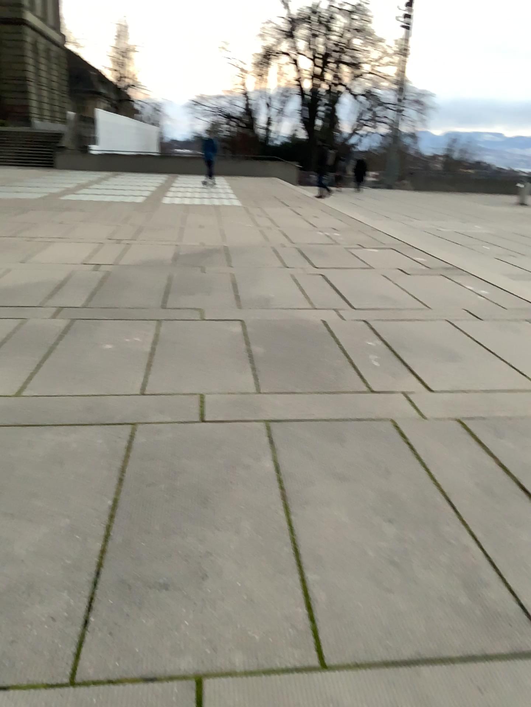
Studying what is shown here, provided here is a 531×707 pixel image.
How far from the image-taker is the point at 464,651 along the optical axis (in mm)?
1845

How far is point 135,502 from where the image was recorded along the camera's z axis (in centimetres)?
255

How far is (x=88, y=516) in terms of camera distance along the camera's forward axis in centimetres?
244

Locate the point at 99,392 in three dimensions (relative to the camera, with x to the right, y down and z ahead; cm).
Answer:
(-103, 29, 366)

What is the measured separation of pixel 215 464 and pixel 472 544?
1.23 m

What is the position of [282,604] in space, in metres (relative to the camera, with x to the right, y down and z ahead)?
(0.06, 0.89, 2.01)

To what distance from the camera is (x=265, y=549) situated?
2.28 m

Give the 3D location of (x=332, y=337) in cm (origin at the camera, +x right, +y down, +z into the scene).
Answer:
(55, -7, 479)

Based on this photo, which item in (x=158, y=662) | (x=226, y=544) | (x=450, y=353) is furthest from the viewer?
(x=450, y=353)

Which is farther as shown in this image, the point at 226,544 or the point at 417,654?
the point at 226,544

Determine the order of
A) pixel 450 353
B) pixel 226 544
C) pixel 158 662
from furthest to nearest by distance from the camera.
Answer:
pixel 450 353
pixel 226 544
pixel 158 662

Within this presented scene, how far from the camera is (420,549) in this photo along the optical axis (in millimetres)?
2324

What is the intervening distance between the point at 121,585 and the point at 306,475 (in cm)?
106

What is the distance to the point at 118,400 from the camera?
140 inches

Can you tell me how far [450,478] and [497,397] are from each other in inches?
45.9

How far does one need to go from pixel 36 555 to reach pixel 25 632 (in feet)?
1.27

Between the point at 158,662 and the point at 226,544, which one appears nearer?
the point at 158,662

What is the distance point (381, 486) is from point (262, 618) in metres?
1.01

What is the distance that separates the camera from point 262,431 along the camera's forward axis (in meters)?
3.27

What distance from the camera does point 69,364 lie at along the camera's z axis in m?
4.08

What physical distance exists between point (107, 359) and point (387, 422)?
203 centimetres

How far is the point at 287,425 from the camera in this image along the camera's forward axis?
3.35 m
